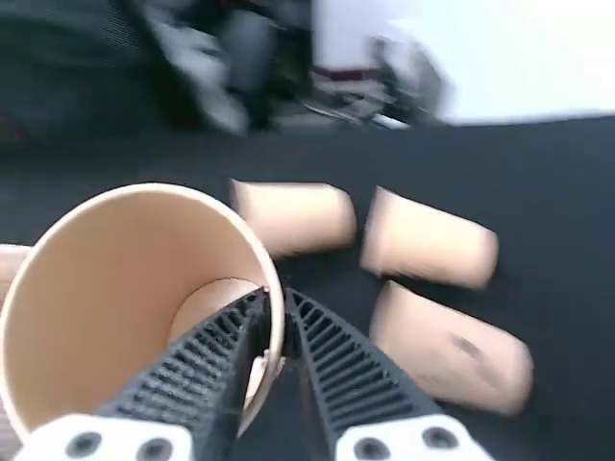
the spot at [297, 426] z distance from camera (mm):
310
the spot at [356, 95] distance from lens (mm):
1597
est. distance the spot at [517, 389] to the spot at [593, 242] (mm):
168
distance from camera to the spot at [278, 445] (mm):
304
the spot at [356, 95] to the spot at [278, 445] straight line (mm):
1451
the spot at [229, 156] distance from lens (mm):
490
closer to viewer the spot at [517, 389] vs the spot at [479, 140]:
spot at [517, 389]
